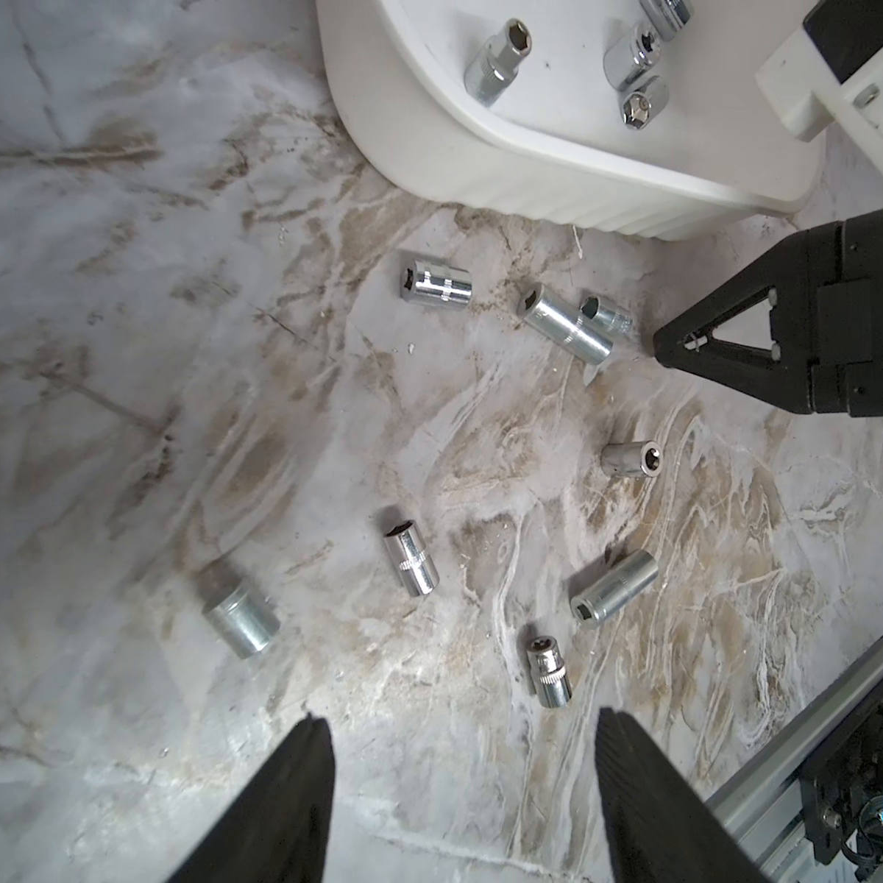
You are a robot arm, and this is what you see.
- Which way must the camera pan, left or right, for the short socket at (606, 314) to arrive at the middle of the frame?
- Right
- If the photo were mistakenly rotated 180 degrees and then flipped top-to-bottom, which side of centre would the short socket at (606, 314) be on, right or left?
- Left
